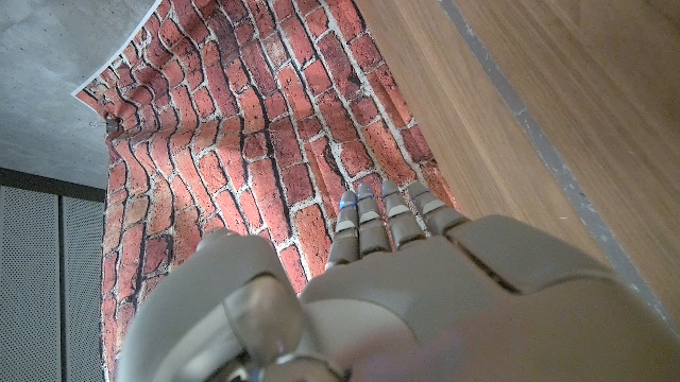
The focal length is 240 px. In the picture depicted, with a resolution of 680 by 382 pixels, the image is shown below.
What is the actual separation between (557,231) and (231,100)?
2.543 feet

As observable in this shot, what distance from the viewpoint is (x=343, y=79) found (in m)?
0.631

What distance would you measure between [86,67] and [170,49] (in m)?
0.321

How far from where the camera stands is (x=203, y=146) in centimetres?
60.2

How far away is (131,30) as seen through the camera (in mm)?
749

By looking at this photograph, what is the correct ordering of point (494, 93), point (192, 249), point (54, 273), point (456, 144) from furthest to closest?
point (54, 273) > point (192, 249) > point (456, 144) > point (494, 93)

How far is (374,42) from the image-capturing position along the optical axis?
2.006ft

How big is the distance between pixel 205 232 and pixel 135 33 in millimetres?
662

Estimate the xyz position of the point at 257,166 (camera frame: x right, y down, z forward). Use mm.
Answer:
(-175, -65, 536)

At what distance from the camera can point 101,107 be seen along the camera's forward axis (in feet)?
2.712

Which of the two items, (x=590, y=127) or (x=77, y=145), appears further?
(x=77, y=145)

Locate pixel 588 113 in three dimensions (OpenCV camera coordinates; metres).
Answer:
(0.173, -0.053, 0.162)

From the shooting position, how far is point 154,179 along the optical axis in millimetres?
687

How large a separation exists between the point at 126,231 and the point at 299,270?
1.644 ft

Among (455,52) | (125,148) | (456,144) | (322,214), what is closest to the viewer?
(455,52)

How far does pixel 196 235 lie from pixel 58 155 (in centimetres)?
104.7

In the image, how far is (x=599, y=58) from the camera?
144 mm

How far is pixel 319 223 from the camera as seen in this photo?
1.533 feet

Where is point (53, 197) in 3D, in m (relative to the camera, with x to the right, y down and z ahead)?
(-1.362, 0.002, 1.146)

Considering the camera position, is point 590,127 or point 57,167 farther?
point 57,167

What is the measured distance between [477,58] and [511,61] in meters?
0.048

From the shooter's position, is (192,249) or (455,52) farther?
(192,249)

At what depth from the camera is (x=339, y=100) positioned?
61.9cm
